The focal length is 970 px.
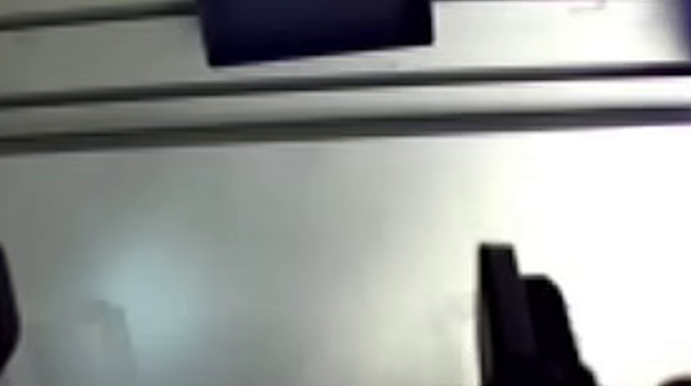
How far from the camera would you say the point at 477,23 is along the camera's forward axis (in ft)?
1.759

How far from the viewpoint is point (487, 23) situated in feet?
1.758

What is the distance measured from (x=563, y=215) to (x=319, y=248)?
0.492 ft

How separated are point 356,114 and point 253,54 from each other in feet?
0.239

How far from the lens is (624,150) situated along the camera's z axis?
0.551 m

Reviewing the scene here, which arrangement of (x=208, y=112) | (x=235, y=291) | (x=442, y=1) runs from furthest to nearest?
(x=235, y=291)
(x=208, y=112)
(x=442, y=1)

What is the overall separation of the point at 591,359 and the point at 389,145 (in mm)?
199

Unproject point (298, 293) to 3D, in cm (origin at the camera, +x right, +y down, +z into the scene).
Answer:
(-2.9, 6.3, 60.7)

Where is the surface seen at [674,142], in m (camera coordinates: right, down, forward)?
(0.193, -0.029, 0.547)

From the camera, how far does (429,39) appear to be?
1.687 ft

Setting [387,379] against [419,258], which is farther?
[387,379]

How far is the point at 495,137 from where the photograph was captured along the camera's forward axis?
55.4cm

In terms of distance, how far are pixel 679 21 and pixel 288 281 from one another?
0.284 meters

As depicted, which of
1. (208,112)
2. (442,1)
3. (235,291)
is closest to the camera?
(442,1)

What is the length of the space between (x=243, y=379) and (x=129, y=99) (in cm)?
20.2

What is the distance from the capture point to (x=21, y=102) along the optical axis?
22.73 inches

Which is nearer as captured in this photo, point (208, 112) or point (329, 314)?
point (208, 112)

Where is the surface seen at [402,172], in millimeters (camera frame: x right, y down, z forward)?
(33, -12, 568)

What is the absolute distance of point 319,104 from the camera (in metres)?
0.564

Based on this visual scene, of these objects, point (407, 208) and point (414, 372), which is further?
point (414, 372)

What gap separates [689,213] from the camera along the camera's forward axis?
566 millimetres

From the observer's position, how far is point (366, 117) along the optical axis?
0.566m

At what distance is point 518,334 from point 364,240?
45.3 cm
